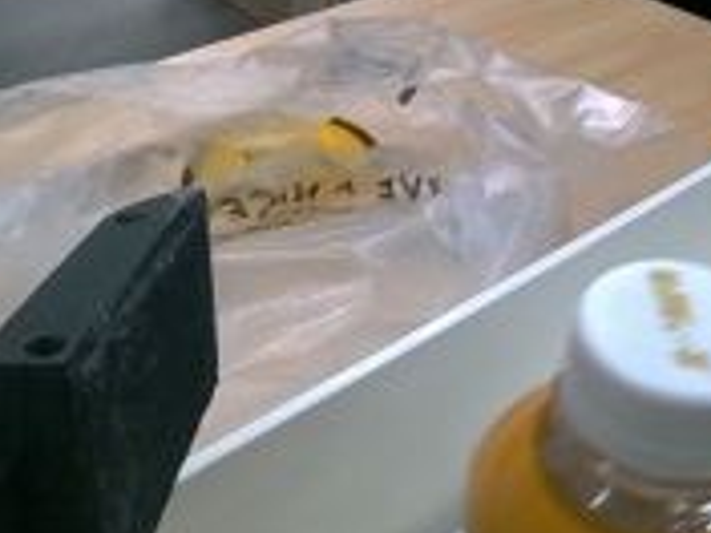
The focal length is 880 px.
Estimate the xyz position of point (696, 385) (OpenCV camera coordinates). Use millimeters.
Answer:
(42, 15, 108)

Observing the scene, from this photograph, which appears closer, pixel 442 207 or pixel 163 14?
pixel 442 207

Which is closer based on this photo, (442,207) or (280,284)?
(280,284)

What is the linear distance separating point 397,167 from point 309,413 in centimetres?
19.9

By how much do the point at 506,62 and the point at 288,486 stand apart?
0.734ft

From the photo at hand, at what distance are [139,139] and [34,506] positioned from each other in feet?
1.058

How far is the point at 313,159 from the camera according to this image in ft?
1.308

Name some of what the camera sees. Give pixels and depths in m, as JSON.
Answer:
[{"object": "bottle", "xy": [644, 522], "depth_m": 0.132}]

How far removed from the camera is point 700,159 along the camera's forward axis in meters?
0.333

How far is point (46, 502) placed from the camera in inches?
2.89

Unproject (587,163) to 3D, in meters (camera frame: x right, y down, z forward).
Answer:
(0.096, -0.043, 0.355)

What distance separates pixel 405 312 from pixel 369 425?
3.3cm

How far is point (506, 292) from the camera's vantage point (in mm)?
261

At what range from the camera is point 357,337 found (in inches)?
9.55

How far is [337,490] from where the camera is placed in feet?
0.821

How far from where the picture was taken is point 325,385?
23.3 cm

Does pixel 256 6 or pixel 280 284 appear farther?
pixel 256 6

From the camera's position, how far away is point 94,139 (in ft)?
1.234
